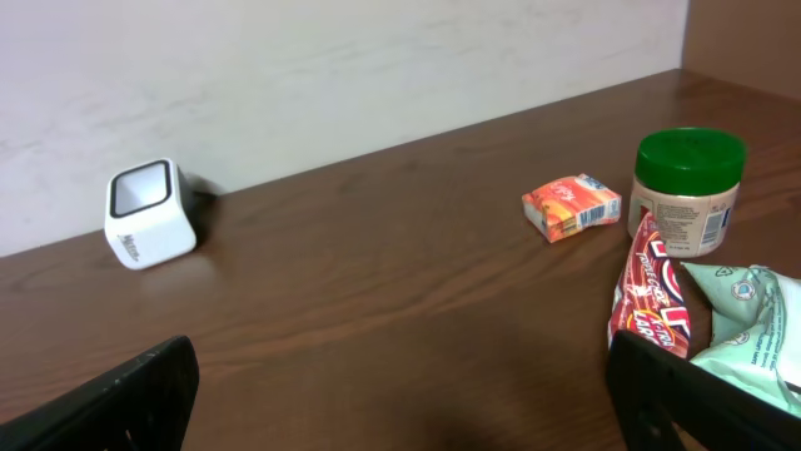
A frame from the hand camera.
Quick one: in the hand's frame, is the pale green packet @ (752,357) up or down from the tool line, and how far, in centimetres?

In the tool frame, the vertical correction needed to align with the pale green packet @ (752,357) is 7.9 centimeters down.

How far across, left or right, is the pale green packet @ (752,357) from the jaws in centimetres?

For the pale green packet @ (752,357): 18.5 centimeters to the right.

